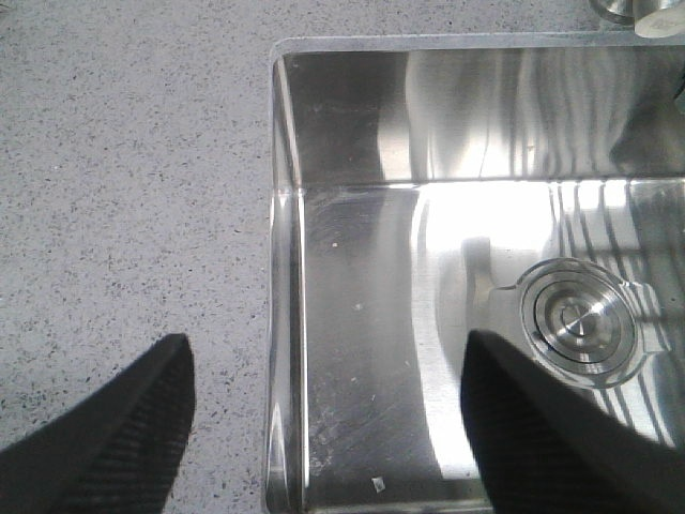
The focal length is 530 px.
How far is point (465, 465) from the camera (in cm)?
46.8
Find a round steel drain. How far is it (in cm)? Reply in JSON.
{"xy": [579, 323], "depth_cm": 53.4}
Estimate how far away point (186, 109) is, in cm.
38.4
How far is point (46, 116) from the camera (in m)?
0.38
